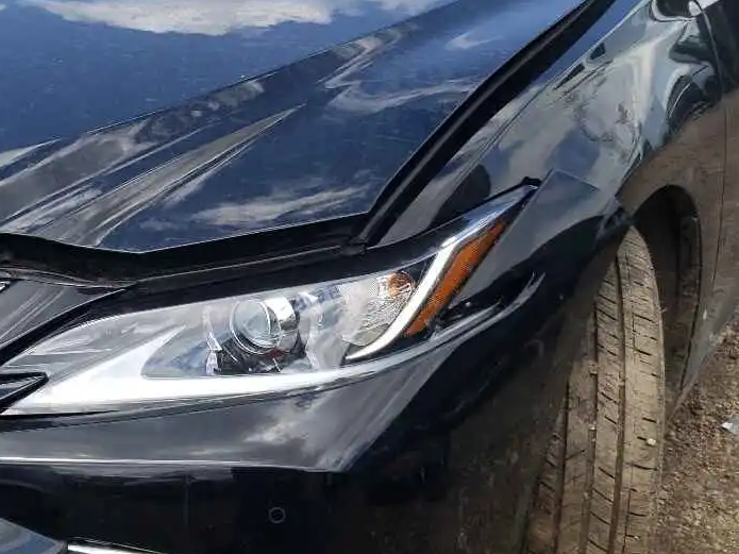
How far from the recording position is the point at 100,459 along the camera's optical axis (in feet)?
4.82

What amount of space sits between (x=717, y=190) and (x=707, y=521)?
0.73m

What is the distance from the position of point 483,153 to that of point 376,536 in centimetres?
52

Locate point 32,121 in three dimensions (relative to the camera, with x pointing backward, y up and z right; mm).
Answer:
(-1746, 215, -465)

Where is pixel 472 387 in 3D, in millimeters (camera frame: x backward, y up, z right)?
(-1632, -135, 123)

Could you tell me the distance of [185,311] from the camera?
1550 millimetres

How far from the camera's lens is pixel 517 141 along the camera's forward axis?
1794 millimetres

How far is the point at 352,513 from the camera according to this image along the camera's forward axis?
1533 millimetres

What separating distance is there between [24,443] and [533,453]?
688 millimetres

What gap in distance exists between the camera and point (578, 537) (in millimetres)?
2010

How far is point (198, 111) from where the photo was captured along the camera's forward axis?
1.76 metres

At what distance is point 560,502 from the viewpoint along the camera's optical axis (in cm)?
198

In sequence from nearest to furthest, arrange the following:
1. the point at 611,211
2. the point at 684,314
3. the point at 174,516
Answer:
the point at 174,516 < the point at 611,211 < the point at 684,314

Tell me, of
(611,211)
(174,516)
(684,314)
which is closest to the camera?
(174,516)

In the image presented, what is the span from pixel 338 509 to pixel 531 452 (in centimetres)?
35

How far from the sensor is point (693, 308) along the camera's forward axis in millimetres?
2517

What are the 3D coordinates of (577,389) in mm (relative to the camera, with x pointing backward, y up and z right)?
(-1962, -163, 298)

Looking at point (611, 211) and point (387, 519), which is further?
point (611, 211)

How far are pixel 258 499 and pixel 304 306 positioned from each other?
0.24m

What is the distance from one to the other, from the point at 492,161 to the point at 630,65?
446 mm

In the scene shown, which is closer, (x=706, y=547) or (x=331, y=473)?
(x=331, y=473)

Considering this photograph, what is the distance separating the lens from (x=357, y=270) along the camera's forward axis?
1.60m

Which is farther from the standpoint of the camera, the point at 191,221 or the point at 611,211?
the point at 611,211
